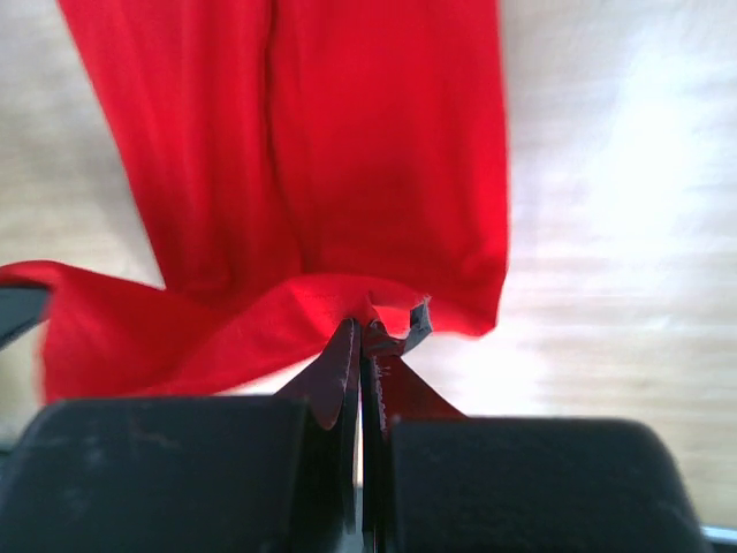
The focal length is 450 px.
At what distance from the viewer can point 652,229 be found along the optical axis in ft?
0.721

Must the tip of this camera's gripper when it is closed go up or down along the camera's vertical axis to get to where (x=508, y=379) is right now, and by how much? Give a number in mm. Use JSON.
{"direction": "down", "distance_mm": 48}

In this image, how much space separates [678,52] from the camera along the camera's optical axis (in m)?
0.182

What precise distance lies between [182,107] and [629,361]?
0.946ft

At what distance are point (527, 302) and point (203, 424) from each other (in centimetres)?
24.6

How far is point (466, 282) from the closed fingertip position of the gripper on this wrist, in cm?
11.8

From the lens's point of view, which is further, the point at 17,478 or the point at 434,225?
the point at 434,225

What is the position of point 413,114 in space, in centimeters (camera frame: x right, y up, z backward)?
(2.1, 7.7, -21.4)

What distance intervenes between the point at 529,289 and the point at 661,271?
0.065 meters

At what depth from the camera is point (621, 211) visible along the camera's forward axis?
0.219m

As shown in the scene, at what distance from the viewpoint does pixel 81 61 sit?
0.246 metres

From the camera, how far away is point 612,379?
10.60 inches

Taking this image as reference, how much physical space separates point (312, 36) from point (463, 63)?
0.070 m

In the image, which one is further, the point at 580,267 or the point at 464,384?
the point at 464,384

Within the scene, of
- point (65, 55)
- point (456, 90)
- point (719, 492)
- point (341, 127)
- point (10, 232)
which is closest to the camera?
point (456, 90)

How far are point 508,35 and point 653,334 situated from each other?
176mm

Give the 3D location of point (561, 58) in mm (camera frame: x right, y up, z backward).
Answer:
(83, 94, -193)

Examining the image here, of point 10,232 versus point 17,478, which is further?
point 10,232

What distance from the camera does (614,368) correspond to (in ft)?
0.869

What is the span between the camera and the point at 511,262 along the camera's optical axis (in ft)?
0.809

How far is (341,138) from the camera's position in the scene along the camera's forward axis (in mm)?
230

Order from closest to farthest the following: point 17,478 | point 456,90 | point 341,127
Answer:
point 17,478 < point 456,90 < point 341,127

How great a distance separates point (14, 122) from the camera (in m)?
0.281

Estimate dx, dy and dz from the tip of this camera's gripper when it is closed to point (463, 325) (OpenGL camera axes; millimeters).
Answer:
(57, -11, -114)

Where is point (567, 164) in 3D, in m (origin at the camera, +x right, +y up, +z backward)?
(0.094, 0.053, -0.214)

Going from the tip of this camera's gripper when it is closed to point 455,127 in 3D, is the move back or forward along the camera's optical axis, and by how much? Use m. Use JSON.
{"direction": "forward", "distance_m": 0.063}

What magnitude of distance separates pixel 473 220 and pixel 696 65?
0.111m
